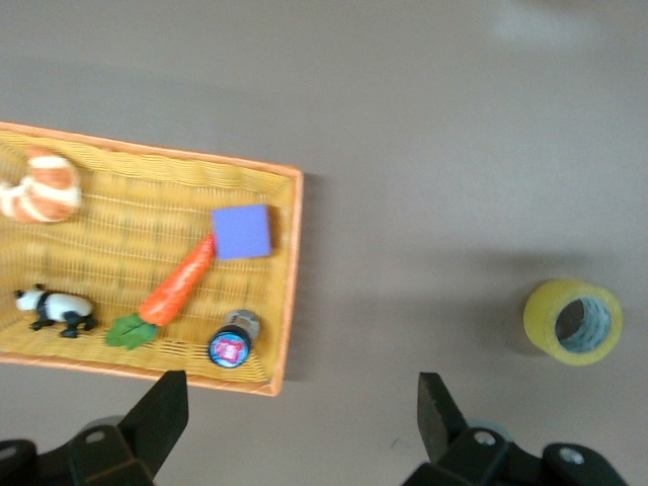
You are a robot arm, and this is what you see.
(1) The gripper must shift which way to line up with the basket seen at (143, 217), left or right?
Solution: left
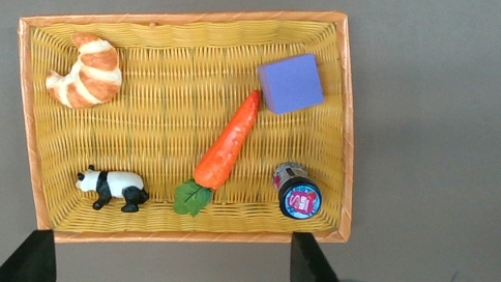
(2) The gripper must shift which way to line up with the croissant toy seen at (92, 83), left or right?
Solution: left
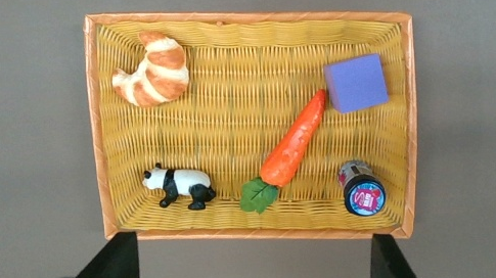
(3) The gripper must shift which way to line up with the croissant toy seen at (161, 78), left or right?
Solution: left
